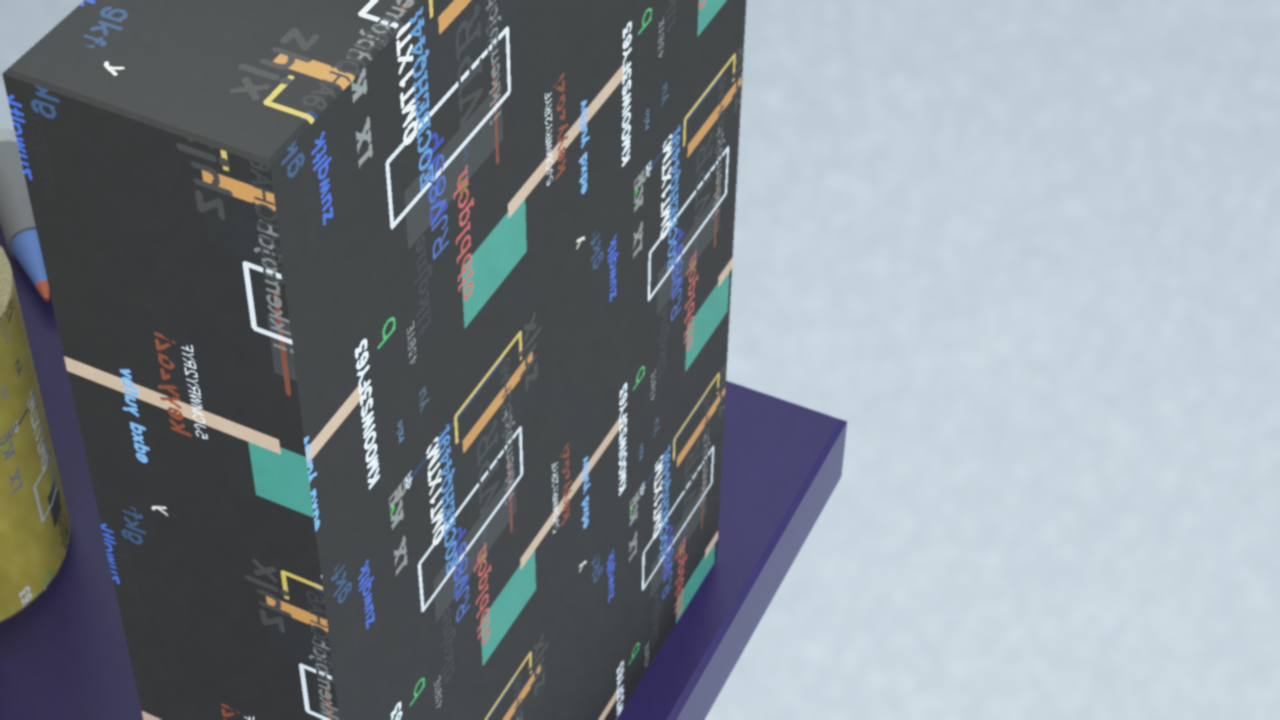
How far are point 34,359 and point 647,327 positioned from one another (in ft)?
0.902

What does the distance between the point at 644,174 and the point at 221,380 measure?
0.149 meters

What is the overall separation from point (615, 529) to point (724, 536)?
11.4 centimetres

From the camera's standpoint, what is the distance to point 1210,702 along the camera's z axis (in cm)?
177.0

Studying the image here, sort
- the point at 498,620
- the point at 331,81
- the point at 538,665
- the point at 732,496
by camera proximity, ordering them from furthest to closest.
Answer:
1. the point at 732,496
2. the point at 538,665
3. the point at 498,620
4. the point at 331,81

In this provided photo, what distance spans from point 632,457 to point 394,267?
0.590ft

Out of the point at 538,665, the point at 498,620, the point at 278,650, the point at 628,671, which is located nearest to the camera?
the point at 278,650

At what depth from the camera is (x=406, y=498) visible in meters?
0.484

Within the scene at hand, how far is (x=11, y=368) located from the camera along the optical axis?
2.138 feet

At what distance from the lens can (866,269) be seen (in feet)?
6.901

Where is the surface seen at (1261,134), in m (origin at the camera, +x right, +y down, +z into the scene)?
(0.582, -0.211, 2.244)

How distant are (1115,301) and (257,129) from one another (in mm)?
1752

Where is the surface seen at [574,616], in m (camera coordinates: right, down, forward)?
(-0.017, 0.065, 0.611)

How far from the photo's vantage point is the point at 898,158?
2212 mm

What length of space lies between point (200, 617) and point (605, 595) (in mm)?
163

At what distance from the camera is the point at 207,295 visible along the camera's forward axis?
1.368ft

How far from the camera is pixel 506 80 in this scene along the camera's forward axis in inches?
18.17

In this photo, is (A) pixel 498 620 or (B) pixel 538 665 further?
(B) pixel 538 665

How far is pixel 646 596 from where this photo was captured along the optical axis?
2.183ft

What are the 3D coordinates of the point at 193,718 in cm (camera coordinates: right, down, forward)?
(-9.7, 7.7, 51.8)

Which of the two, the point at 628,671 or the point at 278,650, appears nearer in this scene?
the point at 278,650

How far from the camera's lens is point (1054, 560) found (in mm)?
1867
